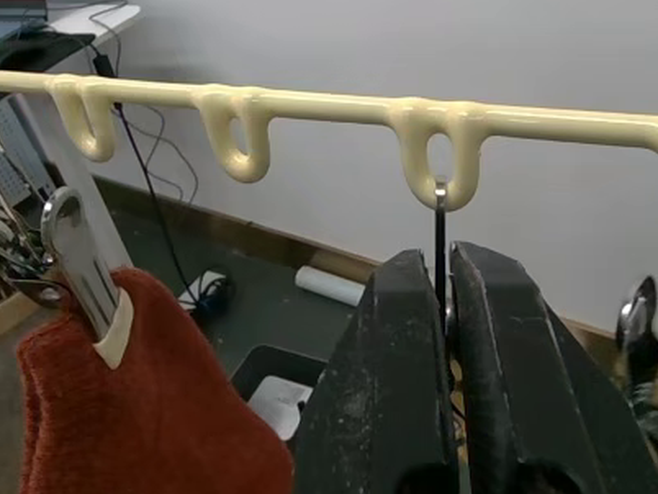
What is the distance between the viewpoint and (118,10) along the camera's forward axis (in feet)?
3.60

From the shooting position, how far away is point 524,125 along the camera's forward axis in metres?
0.11

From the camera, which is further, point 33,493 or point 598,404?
point 33,493

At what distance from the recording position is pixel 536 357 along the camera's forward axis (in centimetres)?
7.0

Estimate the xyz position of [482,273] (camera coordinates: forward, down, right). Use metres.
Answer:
(0.086, 0.004, 0.021)

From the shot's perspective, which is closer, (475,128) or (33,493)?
(475,128)

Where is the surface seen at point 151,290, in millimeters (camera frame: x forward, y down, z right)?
(195, 12, -52)

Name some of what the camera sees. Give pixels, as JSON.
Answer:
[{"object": "empty metal clip", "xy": [439, 216]}]

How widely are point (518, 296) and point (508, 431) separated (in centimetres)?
2.1

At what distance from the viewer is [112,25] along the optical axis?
3.377 ft

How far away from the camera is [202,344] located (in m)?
0.21

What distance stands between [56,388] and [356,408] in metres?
0.12

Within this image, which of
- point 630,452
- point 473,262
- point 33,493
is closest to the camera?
point 630,452

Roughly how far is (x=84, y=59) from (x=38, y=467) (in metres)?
1.10

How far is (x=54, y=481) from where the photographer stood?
160 millimetres

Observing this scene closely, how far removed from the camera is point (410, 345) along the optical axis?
0.07 meters

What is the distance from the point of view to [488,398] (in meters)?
0.07

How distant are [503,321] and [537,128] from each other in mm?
52
